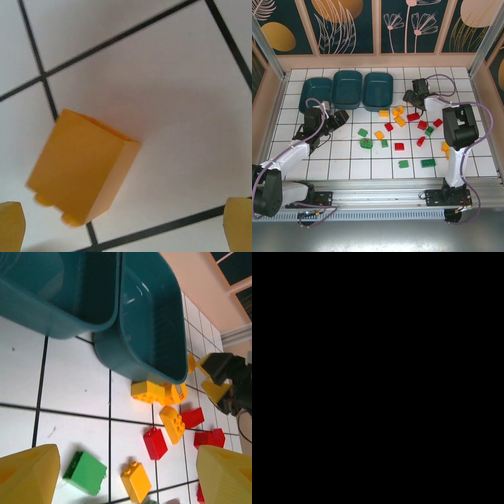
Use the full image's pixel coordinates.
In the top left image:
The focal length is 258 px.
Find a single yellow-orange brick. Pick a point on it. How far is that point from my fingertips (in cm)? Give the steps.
Where the fingertips would meet: pixel (122, 214), depth ~ 9.3 cm
Single yellow-orange brick: pixel (83, 168), depth ~ 10.5 cm
Forward = object depth - fingertip depth = 10.5 - 9.3 = 1.2 cm
Right of the fingertips ~ -1.6 cm
Down from the fingertips ~ -1.4 cm
Distance = sqrt(forward**2 + right**2 + down**2) = sqrt(1.2**2 + (-1.6)**2 + (-1.4)**2) = 2.4 cm
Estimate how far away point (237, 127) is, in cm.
11.7
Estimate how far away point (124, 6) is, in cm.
14.2
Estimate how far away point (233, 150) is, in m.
0.117
